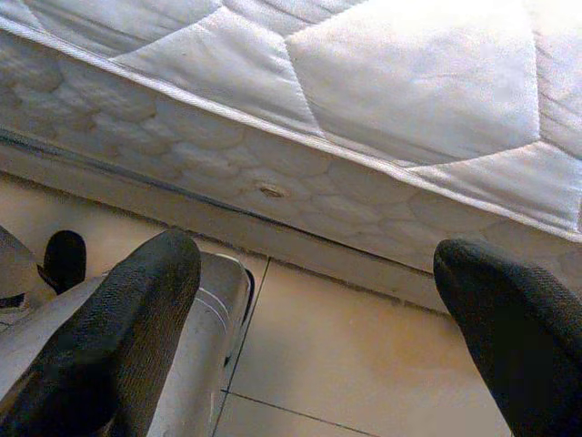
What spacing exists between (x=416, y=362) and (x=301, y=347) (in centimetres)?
21.1

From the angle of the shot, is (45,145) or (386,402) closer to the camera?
(45,145)

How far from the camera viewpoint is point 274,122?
234mm

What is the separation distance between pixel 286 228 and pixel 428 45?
0.316m

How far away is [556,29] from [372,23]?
0.091 m

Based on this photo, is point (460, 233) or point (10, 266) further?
point (10, 266)

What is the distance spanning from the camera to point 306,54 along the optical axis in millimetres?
195

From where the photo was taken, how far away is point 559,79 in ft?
0.620

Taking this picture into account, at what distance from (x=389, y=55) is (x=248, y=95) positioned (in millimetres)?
84

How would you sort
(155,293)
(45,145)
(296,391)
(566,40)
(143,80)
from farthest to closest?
(296,391) → (45,145) → (143,80) → (566,40) → (155,293)

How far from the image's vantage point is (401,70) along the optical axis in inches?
7.57

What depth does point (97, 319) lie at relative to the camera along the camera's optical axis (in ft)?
0.200

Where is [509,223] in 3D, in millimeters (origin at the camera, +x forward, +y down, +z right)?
(269, 6, 160)

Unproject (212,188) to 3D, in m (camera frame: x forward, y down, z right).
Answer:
(0.398, -0.030, -0.087)

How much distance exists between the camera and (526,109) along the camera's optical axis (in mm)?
198

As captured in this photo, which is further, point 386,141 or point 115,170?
point 115,170

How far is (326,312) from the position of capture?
0.661 metres

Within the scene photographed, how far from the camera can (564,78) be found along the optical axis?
18.9 cm

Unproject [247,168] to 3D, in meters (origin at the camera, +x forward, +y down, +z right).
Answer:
(0.318, -0.040, -0.039)

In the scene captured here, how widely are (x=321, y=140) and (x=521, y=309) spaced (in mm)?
184

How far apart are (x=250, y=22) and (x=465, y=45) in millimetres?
111

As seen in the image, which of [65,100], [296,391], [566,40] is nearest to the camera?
[566,40]

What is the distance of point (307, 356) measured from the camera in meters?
0.647
